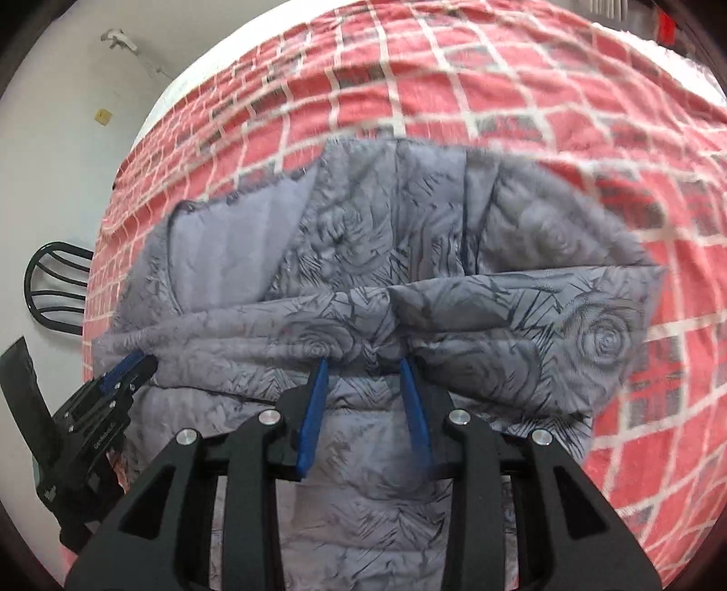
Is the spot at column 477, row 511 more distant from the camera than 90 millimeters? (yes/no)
No
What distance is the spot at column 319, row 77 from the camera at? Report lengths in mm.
190 millimeters
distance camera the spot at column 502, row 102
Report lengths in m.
0.134 meters
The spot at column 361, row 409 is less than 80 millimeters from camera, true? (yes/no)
No
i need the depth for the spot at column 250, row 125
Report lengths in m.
0.221 meters
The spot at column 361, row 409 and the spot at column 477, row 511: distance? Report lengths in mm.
80 millimeters
